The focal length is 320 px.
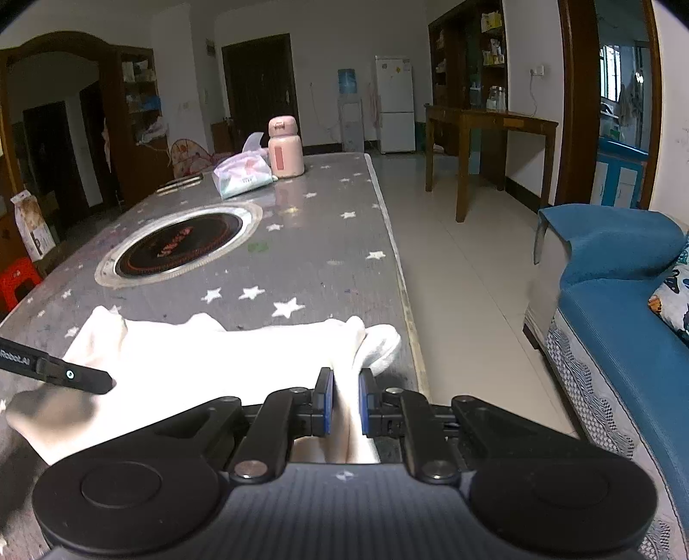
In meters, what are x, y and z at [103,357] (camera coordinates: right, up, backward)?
(-0.198, -0.049, -0.205)

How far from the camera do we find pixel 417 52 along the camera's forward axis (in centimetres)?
354.8

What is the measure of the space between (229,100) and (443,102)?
3.108m

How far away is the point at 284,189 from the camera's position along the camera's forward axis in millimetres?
651

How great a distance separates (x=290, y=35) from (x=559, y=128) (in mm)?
3901

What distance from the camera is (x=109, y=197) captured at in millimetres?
3464

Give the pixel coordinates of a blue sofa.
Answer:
(620, 301)

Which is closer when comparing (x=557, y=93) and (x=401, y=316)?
(x=401, y=316)

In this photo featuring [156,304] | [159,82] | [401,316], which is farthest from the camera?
[159,82]

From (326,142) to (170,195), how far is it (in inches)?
162.37

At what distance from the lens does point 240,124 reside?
162.16 inches

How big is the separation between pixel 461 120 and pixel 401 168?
181.1cm

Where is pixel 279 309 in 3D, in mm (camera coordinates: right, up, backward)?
(-61, -10, -299)

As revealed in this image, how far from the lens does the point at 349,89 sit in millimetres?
3868

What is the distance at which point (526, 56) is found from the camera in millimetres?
1655

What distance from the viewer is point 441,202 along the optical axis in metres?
2.419

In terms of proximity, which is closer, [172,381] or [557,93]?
[172,381]

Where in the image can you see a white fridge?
(394, 105)

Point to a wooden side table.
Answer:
(464, 154)

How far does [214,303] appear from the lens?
0.316m
